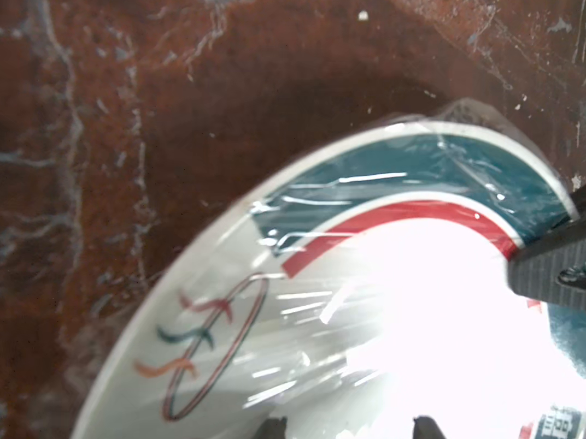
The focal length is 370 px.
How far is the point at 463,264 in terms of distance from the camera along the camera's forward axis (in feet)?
0.38

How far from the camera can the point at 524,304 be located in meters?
0.13

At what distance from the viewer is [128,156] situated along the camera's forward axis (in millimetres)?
84

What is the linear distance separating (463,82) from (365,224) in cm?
7.1

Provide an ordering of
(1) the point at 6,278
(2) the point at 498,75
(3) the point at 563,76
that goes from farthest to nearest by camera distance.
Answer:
(3) the point at 563,76, (2) the point at 498,75, (1) the point at 6,278

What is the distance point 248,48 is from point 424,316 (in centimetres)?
9.2

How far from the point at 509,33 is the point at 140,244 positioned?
15.0 centimetres

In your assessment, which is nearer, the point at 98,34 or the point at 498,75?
the point at 98,34

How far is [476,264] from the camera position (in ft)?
0.39

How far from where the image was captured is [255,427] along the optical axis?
9.9cm

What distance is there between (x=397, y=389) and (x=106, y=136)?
0.11m

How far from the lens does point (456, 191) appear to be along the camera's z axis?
10.2cm

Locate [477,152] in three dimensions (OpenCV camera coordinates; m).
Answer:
(0.051, -0.017, 0.095)

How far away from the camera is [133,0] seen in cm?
8.1

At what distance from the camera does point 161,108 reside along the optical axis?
85 millimetres

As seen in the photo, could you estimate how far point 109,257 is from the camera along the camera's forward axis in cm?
8.4

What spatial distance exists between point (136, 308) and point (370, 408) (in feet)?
0.25

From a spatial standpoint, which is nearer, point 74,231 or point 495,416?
point 74,231

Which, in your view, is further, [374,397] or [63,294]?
[374,397]

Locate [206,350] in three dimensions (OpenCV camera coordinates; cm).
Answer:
(-1.9, 2.9, 8.9)

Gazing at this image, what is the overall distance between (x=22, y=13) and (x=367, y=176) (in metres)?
0.07

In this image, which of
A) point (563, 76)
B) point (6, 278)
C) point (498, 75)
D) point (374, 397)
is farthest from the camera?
point (563, 76)

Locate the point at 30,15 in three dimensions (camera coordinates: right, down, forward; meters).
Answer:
(-0.046, -0.034, 0.075)
